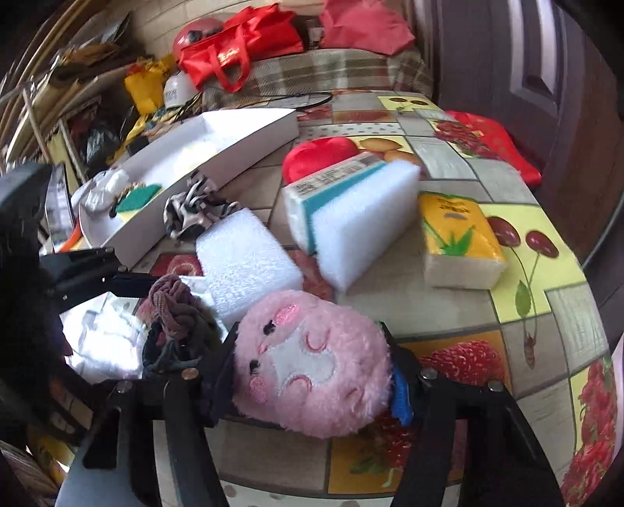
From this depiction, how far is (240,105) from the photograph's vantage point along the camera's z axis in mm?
524

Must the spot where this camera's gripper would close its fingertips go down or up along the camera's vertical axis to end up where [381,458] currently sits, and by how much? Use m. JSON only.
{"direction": "down", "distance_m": 0.051}

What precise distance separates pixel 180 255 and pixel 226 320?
0.097 meters

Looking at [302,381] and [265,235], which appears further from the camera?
[265,235]

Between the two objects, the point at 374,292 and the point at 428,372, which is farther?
the point at 374,292

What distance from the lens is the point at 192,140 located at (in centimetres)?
37.8

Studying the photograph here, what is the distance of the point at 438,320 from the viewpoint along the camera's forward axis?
11.9cm

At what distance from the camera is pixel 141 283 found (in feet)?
0.444

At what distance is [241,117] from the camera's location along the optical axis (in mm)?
332

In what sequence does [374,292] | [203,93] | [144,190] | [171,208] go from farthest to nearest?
1. [203,93]
2. [144,190]
3. [171,208]
4. [374,292]

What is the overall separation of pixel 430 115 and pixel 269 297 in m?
0.424

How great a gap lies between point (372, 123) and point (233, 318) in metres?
0.336

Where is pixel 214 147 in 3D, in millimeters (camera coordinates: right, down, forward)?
(-149, -182, 323)

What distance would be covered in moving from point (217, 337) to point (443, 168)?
25.7cm

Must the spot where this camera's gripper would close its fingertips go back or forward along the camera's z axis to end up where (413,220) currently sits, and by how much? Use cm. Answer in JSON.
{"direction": "forward", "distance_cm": 3.5}

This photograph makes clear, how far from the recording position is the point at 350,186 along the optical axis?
0.134 metres

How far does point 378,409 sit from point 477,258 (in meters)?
0.091

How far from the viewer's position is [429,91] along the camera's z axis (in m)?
0.500

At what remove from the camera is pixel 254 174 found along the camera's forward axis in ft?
0.827

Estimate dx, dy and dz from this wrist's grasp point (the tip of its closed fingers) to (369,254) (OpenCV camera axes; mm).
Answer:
(34, -43, 9)

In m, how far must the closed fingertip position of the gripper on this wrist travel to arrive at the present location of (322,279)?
0.034

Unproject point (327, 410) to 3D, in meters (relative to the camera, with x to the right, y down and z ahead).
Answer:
(0.006, 0.049, 0.071)

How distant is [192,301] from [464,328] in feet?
0.519

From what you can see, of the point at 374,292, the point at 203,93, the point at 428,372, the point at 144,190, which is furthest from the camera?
the point at 203,93

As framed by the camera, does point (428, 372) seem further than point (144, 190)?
No

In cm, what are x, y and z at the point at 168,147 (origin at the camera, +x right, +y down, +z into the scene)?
(-26.4, -21.9, 35.4)

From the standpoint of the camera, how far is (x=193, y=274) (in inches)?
6.60
